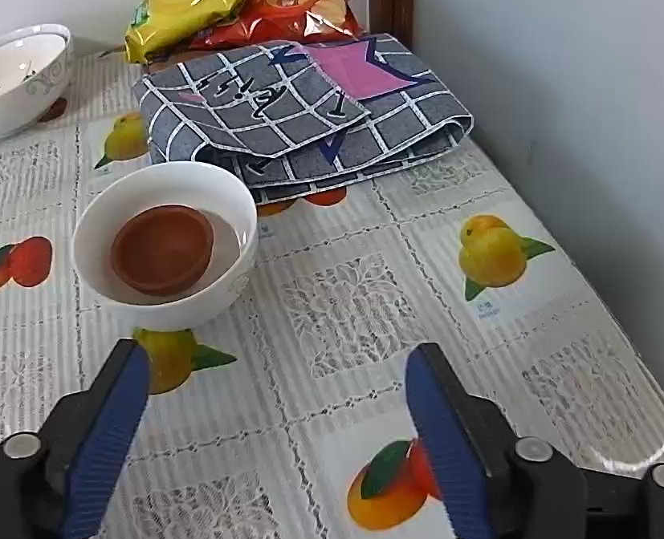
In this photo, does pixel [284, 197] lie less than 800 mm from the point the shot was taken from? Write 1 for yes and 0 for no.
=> 1
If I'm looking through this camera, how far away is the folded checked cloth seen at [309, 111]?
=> 16.4 in
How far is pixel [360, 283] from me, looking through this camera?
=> 13.4 in
